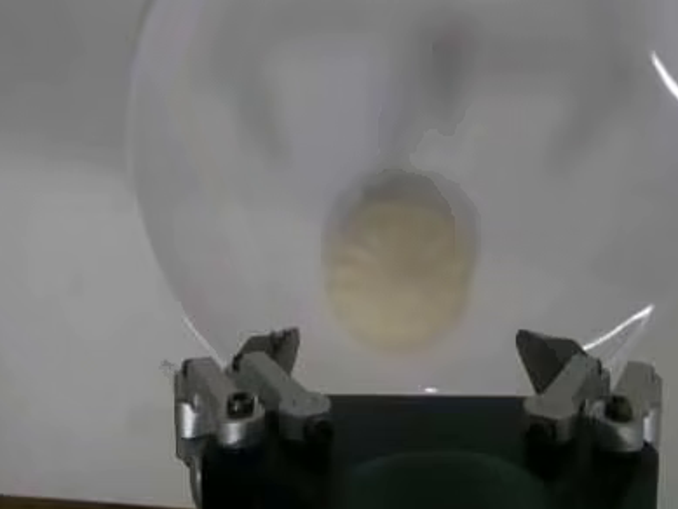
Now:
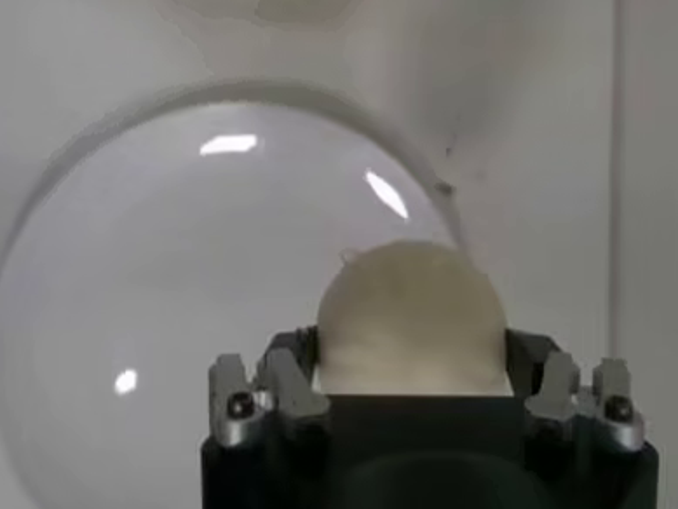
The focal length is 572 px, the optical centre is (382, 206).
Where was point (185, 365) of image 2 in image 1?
[347, 190]
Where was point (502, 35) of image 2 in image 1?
out of view
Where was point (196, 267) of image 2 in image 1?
[372, 72]
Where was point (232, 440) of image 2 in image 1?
on the gripper
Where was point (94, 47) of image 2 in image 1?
out of view
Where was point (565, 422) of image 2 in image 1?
on the gripper
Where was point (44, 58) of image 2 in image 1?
out of view
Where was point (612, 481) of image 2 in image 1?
on the gripper
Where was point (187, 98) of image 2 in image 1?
out of view
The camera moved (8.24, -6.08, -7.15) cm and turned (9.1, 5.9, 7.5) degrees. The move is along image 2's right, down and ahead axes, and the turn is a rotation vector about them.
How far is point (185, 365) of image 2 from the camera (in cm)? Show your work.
In image 1: (347, 190)
Lens distortion: small
Corrected for the turn = (347, 190) rotated by (-9.1, -5.9, -7.5) degrees = (291, 290)
Parallax in x = 291 − 185 = 106 px
Pixels from centre = 291 − 382 = -91 px
Depth = (focal length × move right − pixels from centre × move ahead) / parallax = (572 × 8.24 − (-91) × (-7.15)) / 106 = (4713.28 − 650.65) / 106 = 4062.63 / 106 = 38.3 cm
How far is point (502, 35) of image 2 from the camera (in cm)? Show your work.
In image 1: out of view, so can't triangulate
Depth by eye ≈ 45.8 cm
